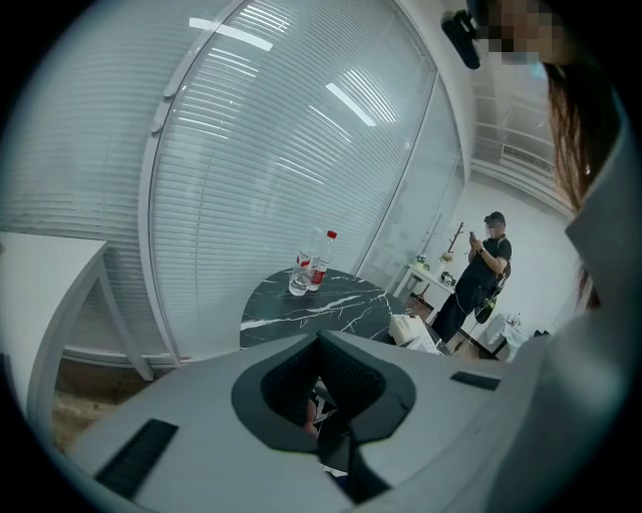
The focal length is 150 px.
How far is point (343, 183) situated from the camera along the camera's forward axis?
635 mm

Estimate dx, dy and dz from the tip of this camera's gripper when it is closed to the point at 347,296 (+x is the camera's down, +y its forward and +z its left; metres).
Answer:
(0.109, 0.493, -0.102)

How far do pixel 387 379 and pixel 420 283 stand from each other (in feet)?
10.397

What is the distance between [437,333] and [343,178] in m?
1.937

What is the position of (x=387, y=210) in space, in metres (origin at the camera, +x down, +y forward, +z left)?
(-0.288, 0.880, -0.420)

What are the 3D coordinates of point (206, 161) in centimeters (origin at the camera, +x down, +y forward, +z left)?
(-27.4, 33.0, 32.9)

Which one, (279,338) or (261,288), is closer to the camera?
(279,338)

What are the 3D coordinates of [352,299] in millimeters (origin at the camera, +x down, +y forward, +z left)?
(173, 596, -130)

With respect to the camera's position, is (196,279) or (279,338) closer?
(279,338)

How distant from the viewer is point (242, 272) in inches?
22.62

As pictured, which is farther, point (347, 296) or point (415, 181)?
point (415, 181)

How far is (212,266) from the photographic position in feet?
1.606

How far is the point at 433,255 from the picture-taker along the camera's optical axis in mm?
2315

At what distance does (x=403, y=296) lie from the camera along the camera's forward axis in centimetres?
220.8

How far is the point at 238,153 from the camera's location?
369 millimetres

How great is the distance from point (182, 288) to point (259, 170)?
51.7 centimetres

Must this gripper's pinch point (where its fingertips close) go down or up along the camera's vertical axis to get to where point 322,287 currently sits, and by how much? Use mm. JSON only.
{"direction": "down", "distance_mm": 68}

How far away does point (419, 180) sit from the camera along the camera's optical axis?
3.098ft

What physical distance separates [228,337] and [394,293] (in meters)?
1.782

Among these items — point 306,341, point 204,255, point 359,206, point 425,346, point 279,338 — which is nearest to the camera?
point 306,341

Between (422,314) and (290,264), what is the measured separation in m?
2.630

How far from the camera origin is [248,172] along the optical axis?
1.366ft

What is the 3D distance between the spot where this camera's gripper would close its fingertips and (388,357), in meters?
0.051

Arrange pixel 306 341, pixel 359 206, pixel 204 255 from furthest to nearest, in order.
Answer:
pixel 359 206 > pixel 204 255 > pixel 306 341

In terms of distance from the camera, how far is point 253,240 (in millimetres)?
541

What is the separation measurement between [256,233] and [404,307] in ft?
2.547

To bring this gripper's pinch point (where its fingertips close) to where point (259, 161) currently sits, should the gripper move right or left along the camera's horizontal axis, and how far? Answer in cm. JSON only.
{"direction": "left", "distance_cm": 20.3}
